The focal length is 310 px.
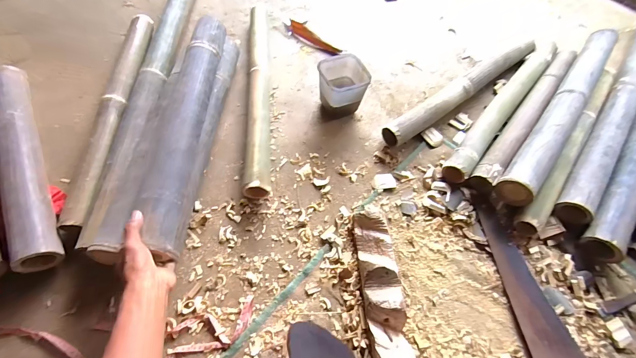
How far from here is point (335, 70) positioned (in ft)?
2.585

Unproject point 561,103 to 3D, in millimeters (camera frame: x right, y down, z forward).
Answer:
(619, -192, 785)

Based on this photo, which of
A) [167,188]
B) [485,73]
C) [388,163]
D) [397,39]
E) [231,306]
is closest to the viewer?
[167,188]

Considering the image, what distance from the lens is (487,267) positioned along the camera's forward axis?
0.654 meters

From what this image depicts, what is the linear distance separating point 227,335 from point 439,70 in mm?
883

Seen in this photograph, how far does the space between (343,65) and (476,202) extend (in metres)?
0.464

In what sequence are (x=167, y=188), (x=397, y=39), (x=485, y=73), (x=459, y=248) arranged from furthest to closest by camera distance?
(x=397, y=39) → (x=485, y=73) → (x=459, y=248) → (x=167, y=188)

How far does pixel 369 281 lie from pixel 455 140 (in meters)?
0.448

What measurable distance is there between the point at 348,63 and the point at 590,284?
0.720 m

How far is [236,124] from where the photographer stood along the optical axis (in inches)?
31.81

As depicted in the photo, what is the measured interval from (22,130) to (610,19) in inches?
75.89

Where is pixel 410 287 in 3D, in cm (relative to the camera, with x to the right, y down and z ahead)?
(18.9, 22.2, 63.3)

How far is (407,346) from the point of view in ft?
1.818

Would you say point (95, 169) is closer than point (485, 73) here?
Yes

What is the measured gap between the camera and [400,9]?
1077 mm

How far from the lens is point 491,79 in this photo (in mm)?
928

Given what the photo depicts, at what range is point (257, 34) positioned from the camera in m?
0.877

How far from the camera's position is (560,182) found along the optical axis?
0.709 metres

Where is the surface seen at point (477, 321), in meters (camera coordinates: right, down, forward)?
(0.312, 0.279, 0.607)

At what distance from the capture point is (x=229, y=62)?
819mm

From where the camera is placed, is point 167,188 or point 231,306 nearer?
point 167,188

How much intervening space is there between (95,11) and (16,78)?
34.3cm

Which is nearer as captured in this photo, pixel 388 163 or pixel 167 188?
pixel 167 188
